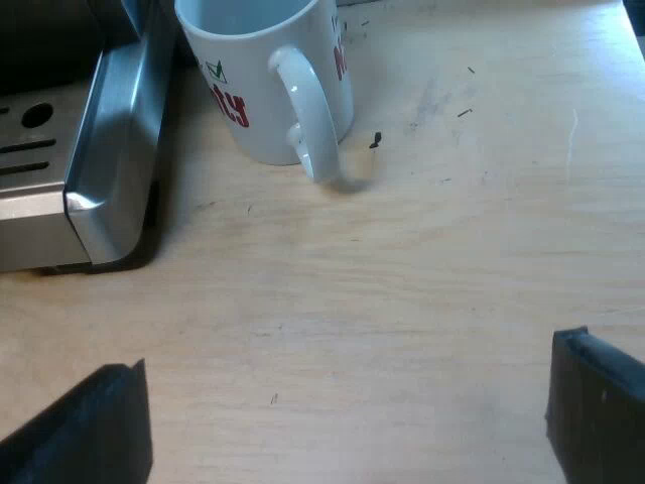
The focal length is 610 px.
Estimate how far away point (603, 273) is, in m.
0.300
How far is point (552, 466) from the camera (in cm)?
25.7
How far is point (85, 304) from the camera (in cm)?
34.5
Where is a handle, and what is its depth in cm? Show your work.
Pixel: (312, 135)
Edge pixels: (289, 46), (322, 181)
Size in pixels = sqrt((322 - 289)**2 + (181 - 46)**2) = 139 px
True size ~ 7.0 cm
Distance from the camera = focal length * true size / size in pixels = 610 * 7.0 / 139 = 30.7 cm
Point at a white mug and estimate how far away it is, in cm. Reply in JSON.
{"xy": [269, 55], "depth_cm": 30.1}
